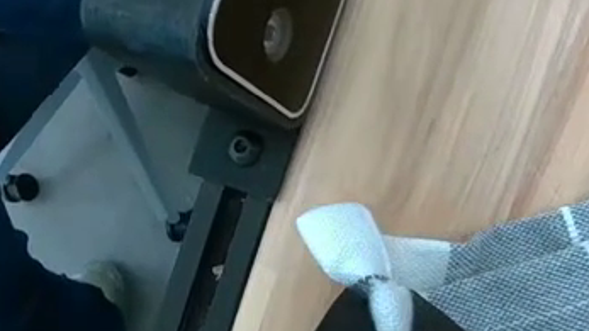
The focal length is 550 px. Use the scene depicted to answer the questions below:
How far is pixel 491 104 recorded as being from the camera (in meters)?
0.124

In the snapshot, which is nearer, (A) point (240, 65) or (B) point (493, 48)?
(A) point (240, 65)

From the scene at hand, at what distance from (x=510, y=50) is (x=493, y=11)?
0.40 inches

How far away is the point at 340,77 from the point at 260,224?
0.041m

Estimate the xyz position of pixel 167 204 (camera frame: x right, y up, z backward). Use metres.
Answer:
(-0.233, -0.074, -1.032)

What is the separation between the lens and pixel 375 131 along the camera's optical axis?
0.131m

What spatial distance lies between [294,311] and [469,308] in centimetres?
4.1

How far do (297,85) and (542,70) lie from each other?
0.180 feet

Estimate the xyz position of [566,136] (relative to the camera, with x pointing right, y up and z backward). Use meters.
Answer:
(0.060, 0.006, -0.118)

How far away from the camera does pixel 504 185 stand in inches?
4.73

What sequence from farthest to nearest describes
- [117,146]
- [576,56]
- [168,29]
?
[117,146] → [576,56] → [168,29]

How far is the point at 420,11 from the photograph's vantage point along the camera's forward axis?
0.133 meters

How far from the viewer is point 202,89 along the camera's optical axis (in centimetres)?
10.8

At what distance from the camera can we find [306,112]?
5.05 inches

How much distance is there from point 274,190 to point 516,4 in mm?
71

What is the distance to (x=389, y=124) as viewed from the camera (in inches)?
5.13

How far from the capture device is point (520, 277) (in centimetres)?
11.1

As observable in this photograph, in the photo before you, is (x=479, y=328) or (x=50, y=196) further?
(x=50, y=196)

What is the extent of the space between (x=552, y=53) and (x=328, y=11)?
0.051 m

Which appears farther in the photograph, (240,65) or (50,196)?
(50,196)

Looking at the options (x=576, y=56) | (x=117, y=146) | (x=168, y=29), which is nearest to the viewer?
(x=168, y=29)

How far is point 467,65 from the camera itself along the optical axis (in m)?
0.127

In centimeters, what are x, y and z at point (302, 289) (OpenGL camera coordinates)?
(0.2, -3.0, -13.0)
